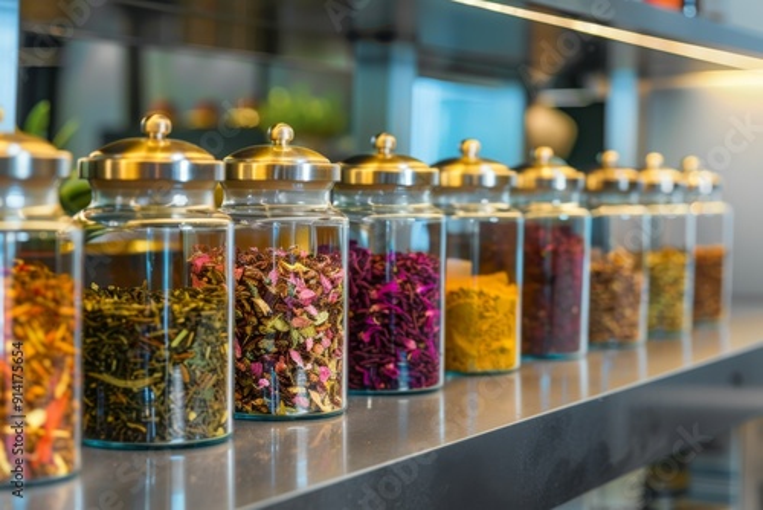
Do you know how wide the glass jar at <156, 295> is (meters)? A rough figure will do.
0.1 m
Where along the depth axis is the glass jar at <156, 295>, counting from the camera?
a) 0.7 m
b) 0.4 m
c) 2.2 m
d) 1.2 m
d
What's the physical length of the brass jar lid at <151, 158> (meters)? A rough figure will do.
0.1 m
